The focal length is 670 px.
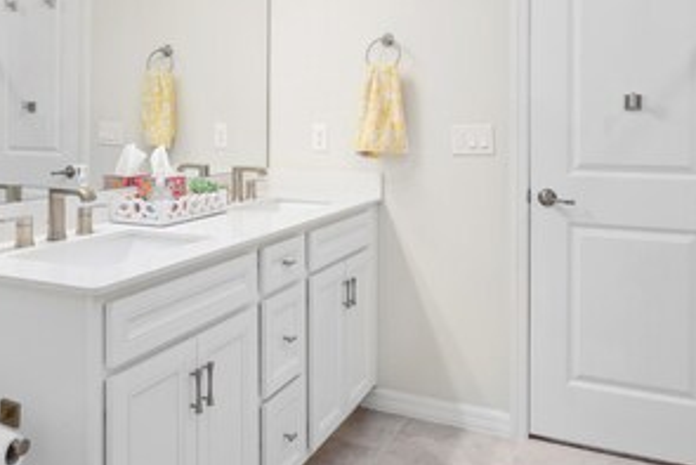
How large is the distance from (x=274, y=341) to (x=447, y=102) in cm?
115

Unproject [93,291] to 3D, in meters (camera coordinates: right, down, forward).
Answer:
(-0.48, 0.10, 1.28)

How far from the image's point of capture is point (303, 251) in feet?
6.97

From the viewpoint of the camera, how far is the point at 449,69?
253 cm

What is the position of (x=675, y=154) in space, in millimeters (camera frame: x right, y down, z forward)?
(1104, -273, 2264)

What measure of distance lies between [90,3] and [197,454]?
131 centimetres

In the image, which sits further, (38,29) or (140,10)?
(140,10)

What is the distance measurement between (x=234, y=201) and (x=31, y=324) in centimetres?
127

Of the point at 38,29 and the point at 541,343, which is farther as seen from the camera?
the point at 541,343

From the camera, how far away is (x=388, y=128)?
101 inches

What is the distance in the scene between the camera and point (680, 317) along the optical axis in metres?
2.35

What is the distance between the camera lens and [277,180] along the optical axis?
2.84 meters

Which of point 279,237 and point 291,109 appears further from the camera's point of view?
point 291,109

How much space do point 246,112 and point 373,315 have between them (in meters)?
0.97

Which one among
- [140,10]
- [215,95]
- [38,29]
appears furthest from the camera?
[215,95]

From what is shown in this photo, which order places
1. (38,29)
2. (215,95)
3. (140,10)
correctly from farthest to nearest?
(215,95) → (140,10) → (38,29)

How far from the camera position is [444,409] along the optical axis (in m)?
2.74

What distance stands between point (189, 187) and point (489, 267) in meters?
1.15

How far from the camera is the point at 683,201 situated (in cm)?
228

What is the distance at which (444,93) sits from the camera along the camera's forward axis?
2.55 m

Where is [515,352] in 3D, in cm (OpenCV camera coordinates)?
(62, 43, 257)

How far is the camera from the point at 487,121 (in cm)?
250

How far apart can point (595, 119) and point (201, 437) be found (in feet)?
5.39
